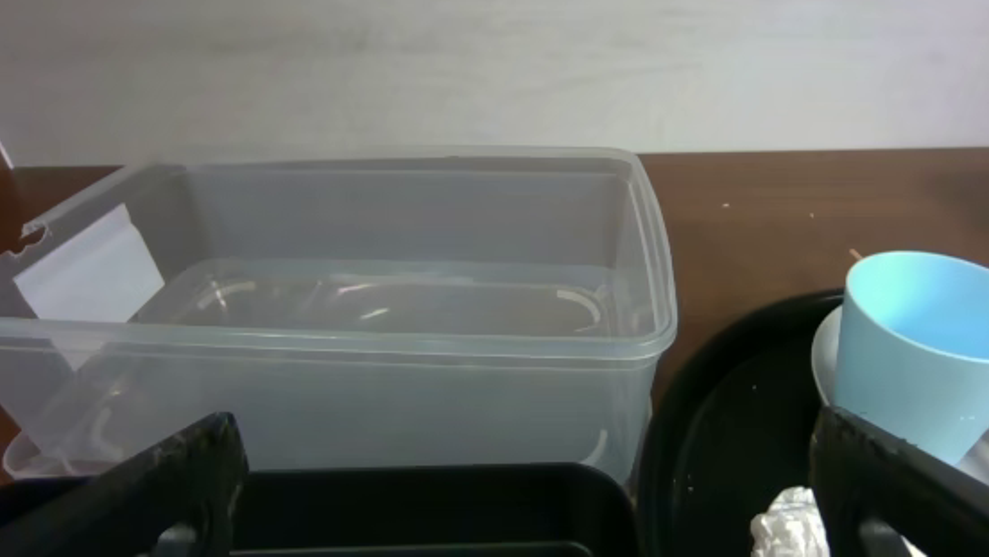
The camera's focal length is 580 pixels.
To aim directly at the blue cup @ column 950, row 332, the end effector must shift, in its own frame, down.
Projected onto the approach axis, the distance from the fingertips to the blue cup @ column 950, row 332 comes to 15.7 cm.
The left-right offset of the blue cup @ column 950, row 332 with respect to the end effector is 20.1 cm right.
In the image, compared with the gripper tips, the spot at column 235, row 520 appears lower.
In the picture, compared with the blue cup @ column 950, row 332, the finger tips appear lower.
